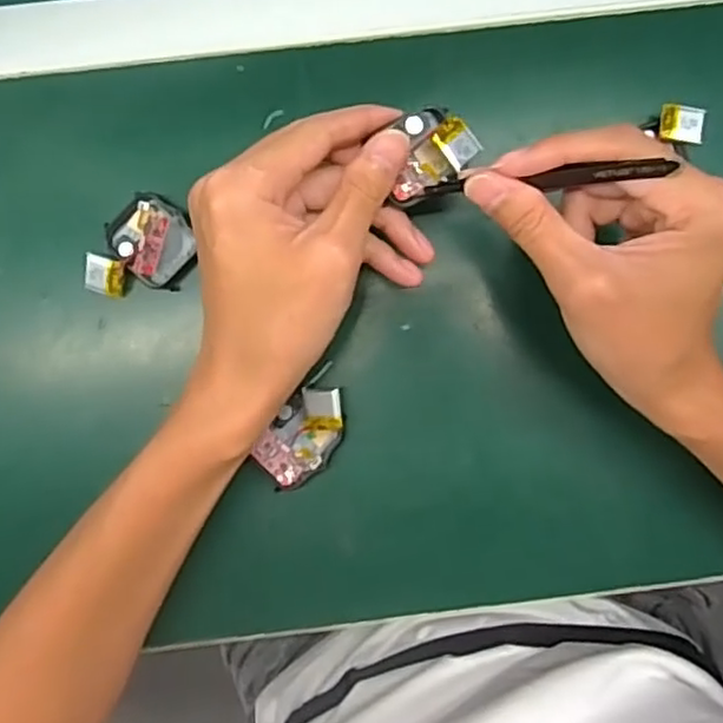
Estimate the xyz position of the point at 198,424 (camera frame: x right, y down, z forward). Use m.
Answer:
(-0.065, 0.022, 0.311)

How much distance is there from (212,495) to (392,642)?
244mm

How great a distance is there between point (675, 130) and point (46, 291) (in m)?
0.337

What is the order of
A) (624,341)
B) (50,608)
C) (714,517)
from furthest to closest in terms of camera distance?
(714,517), (50,608), (624,341)

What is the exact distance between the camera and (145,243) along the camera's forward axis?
1.229 ft

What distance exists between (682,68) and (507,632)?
14.24 inches

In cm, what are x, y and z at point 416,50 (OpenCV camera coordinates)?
(3.1, -17.3, 38.5)

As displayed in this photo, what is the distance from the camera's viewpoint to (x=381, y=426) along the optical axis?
40.1 cm

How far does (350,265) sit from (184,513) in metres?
0.125

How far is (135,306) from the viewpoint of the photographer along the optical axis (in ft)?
1.285

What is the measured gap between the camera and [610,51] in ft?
1.237

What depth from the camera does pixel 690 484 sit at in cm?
37.2

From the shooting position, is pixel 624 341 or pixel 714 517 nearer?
pixel 624 341

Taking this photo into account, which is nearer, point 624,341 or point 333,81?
point 624,341

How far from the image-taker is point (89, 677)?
34.8 cm

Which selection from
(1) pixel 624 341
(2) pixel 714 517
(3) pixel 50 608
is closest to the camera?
(1) pixel 624 341

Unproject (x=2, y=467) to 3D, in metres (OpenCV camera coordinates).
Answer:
(-0.181, 0.049, 0.401)

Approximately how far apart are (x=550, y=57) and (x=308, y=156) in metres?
0.170

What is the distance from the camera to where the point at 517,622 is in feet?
1.695

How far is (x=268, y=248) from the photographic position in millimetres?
290

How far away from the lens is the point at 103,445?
39.2cm

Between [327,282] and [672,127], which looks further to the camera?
[672,127]

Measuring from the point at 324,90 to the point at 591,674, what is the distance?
351 millimetres
